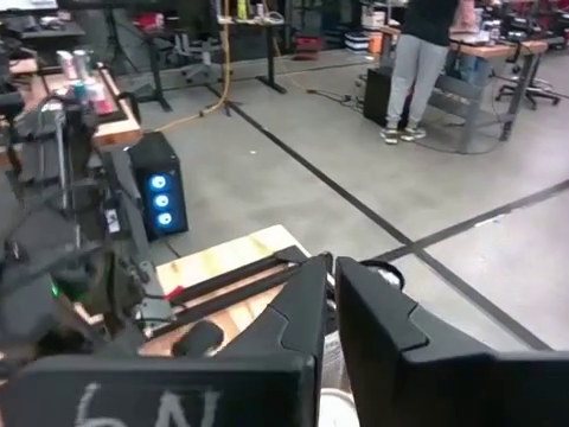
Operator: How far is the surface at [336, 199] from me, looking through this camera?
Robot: 104.1 inches
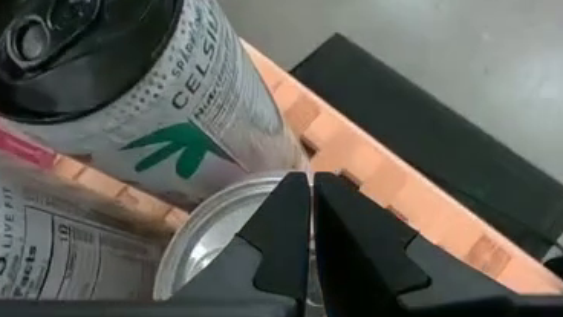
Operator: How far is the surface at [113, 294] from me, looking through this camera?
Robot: 5.9 inches
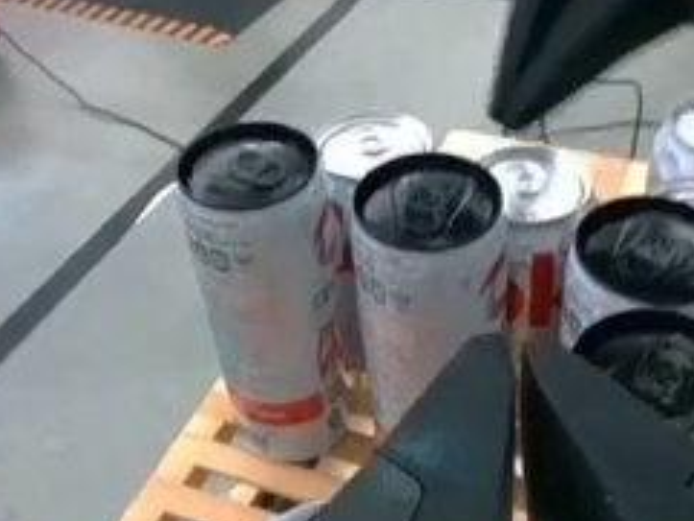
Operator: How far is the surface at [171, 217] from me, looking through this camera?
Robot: 87.2 inches
